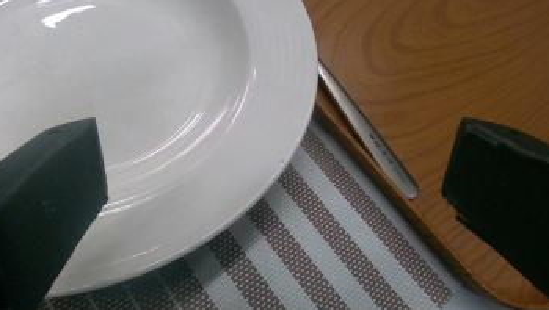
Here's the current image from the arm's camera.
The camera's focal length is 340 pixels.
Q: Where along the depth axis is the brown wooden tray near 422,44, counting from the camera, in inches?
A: 8.8 inches.
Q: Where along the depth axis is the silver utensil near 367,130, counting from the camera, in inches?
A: 7.2 inches.
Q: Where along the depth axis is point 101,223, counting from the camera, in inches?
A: 4.5 inches.
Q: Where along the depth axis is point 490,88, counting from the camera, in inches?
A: 8.7 inches.
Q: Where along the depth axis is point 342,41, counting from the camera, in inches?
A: 8.3 inches.
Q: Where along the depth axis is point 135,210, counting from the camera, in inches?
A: 4.6 inches.
